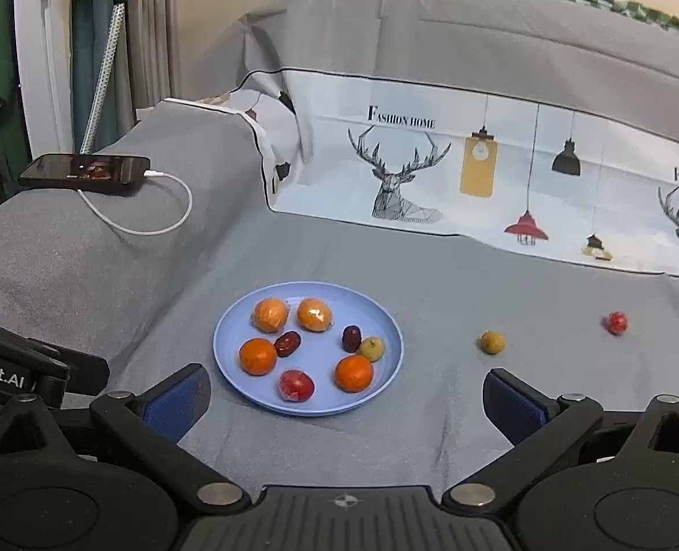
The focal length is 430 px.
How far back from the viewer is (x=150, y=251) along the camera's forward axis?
1.454 feet

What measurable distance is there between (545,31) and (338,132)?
449mm

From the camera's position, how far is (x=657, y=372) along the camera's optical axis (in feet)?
1.404

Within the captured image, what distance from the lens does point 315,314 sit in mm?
477

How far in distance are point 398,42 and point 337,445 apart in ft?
2.306

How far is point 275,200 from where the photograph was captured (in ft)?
2.472

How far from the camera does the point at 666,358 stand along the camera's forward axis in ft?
1.462

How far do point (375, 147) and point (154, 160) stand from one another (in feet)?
1.412

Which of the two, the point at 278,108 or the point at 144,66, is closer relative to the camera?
the point at 278,108

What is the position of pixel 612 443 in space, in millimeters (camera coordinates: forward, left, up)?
(76, -60, -37)

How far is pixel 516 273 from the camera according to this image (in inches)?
23.96

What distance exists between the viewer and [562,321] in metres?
0.518

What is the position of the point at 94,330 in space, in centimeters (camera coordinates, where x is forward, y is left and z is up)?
(36.9, 23.9, -5.4)

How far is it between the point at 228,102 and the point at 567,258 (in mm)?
677

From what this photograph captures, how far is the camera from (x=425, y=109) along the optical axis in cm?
74.8

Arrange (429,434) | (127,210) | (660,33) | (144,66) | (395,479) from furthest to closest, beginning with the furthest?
(144,66) > (660,33) > (127,210) > (429,434) > (395,479)

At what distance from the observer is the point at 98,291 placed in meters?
0.379

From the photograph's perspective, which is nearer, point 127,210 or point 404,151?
point 127,210

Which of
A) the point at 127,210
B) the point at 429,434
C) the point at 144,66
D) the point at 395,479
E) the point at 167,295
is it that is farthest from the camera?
the point at 144,66

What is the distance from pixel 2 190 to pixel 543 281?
6.392ft

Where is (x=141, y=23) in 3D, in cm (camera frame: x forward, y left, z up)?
(77.6, 45.3, 56.9)

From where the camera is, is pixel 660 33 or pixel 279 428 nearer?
pixel 279 428

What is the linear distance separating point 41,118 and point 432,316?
3.792ft
